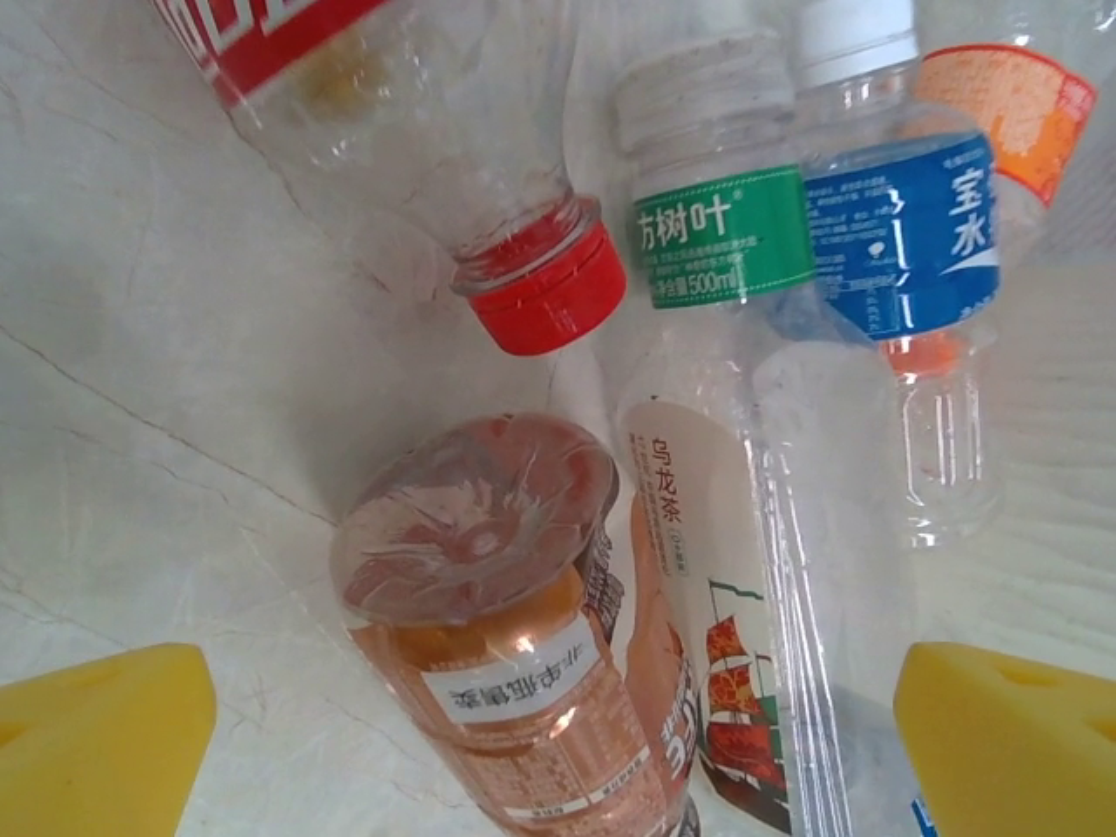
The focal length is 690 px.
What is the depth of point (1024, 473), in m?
0.239
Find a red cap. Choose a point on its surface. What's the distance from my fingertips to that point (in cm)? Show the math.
Where the fingertips would meet: pixel (553, 679), depth ≈ 9.3 cm
Red cap: pixel (536, 314), depth ≈ 12.5 cm
Ahead = object depth − fingertip depth = 12.5 − 9.3 = 3.2 cm
Right of the fingertips ≈ -0.3 cm
Down from the fingertips ≈ -5.5 cm
Distance = √(ahead² + right² + down²) = √(3.2² + (-0.3)² + (-5.5)²) = 6.4 cm
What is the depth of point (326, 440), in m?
0.145
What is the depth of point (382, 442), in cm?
15.3
